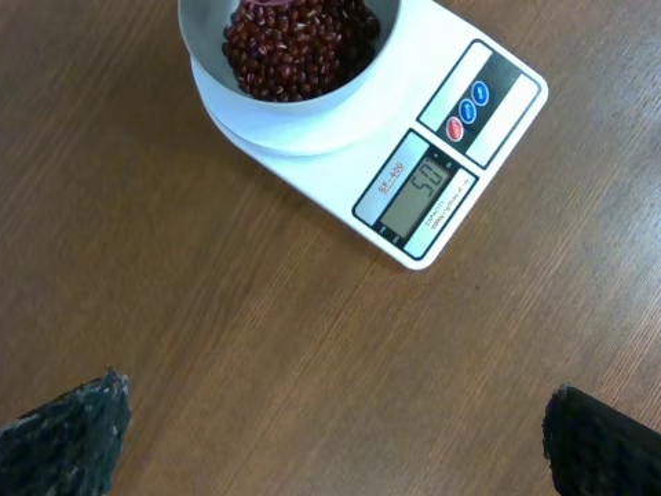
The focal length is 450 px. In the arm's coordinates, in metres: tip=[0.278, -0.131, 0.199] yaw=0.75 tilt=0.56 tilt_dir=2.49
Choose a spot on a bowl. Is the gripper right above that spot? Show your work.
Bowl: at (207, 55)
Spot straight below the gripper: (374, 328)
Offset right in the picture ≈ -0.093 m
Offset up in the picture ≈ 0.157 m
Picture right, in the arm's axes = (cos(yaw), sin(yaw)) = (cos(0.75), sin(0.75)) = (0.732, 0.682)
Picture up, in the arm's axes = (-sin(yaw), cos(yaw)) = (-0.682, 0.732)
Move = offset right × picture right + offset up × picture up = -0.093 × (0.732, 0.682) + 0.157 × (-0.682, 0.732) = (-0.175, 0.051) m
New position = tip + move = (0.278, -0.131) + (-0.175, 0.051) = (0.103, -0.080) m
Length of the move = √((-0.175)² + 0.051²) = 0.182 m
Lined up (within 0.02 m)? 0.182 ≥ 0.02, so no
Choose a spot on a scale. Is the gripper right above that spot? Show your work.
Scale: at (393, 157)
Spot straight below the gripper: (374, 328)
Offset right in the picture ≈ 0.013 m
Offset up in the picture ≈ 0.111 m
Picture right, in the arm's axes = (cos(yaw), sin(yaw)) = (cos(0.75), sin(0.75)) = (0.732, 0.682)
Picture up, in the arm's axes = (-sin(yaw), cos(yaw)) = (-0.682, 0.732)
Move = offset right × picture right + offset up × picture up = 0.013 × (0.732, 0.682) + 0.111 × (-0.682, 0.732) = (-0.066, 0.090) m
New position = tip + move = (0.278, -0.131) + (-0.066, 0.090) = (0.212, -0.041) m
Length of the move = √((-0.066)² + 0.090²) = 0.112 m
Lined up (within 0.02 m)? 0.112 ≥ 0.02, so no
